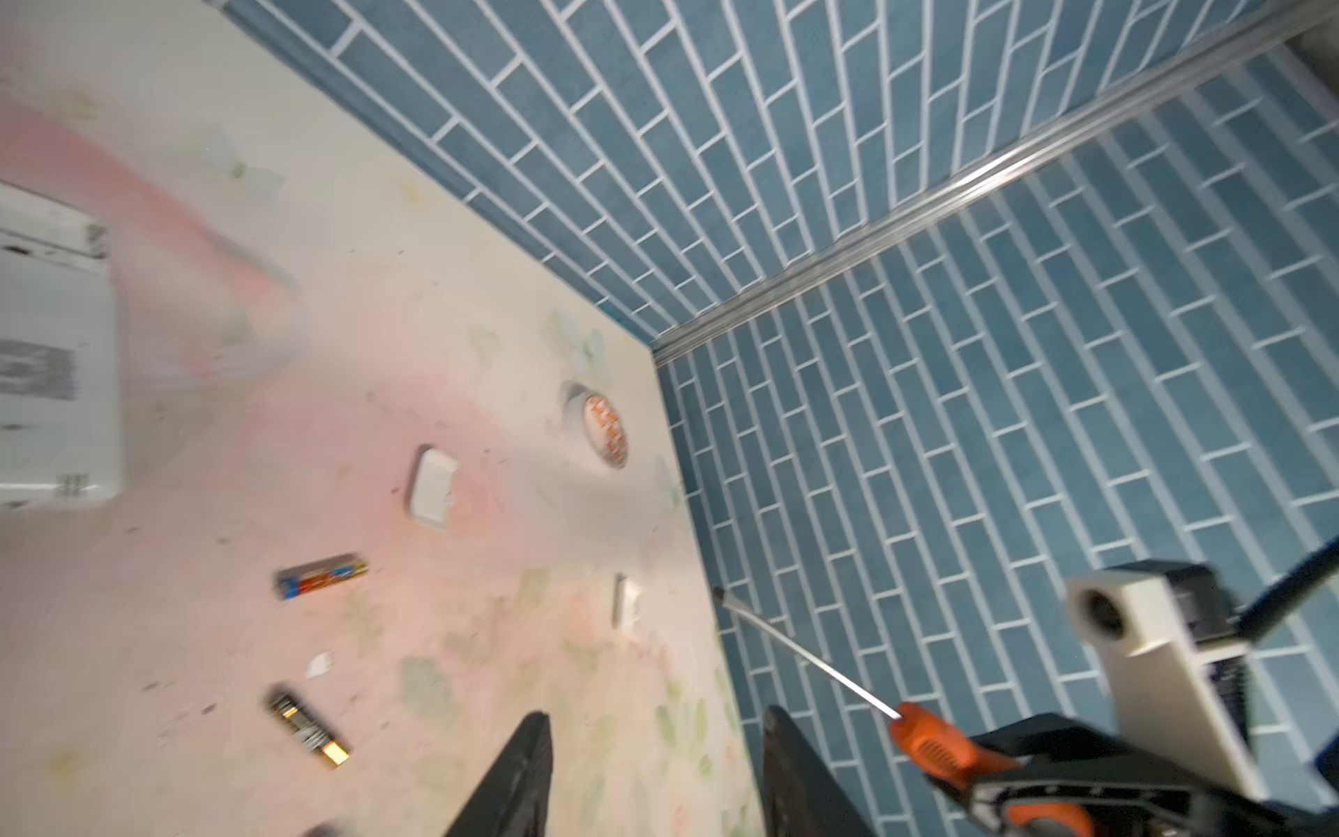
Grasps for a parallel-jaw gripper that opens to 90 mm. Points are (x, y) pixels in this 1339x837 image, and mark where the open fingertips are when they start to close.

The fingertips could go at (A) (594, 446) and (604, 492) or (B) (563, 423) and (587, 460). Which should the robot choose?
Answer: A

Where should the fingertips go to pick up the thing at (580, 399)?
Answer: [[565, 428], [614, 476]]

